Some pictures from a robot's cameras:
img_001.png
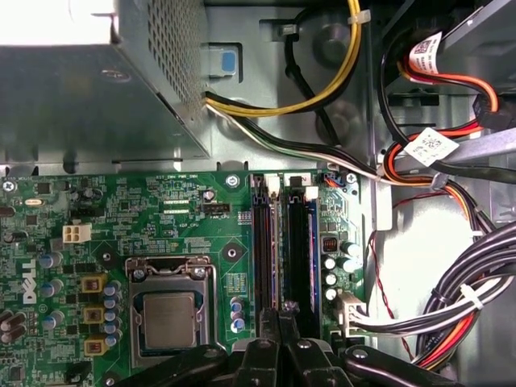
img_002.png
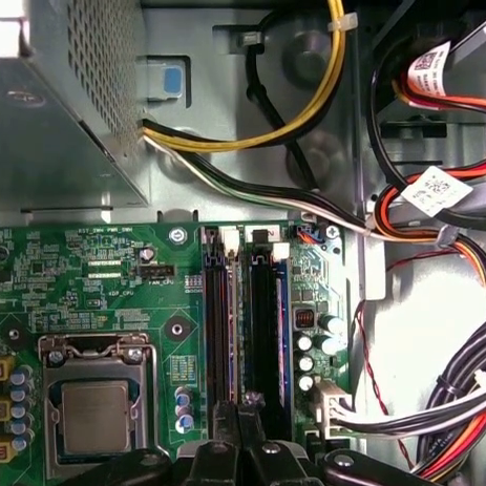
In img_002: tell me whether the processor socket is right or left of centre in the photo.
left
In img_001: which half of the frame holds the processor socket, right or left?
left
